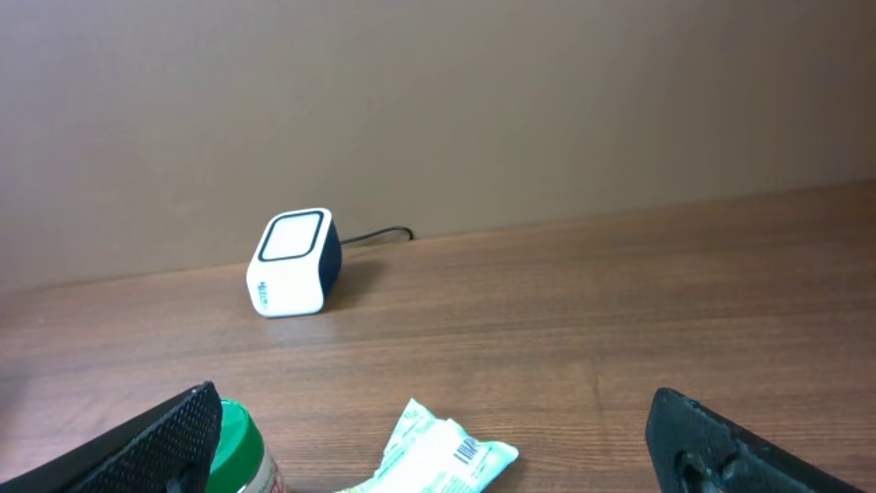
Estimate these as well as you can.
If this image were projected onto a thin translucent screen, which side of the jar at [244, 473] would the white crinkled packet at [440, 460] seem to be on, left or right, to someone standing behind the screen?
Left

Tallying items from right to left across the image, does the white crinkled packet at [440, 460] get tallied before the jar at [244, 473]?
Yes

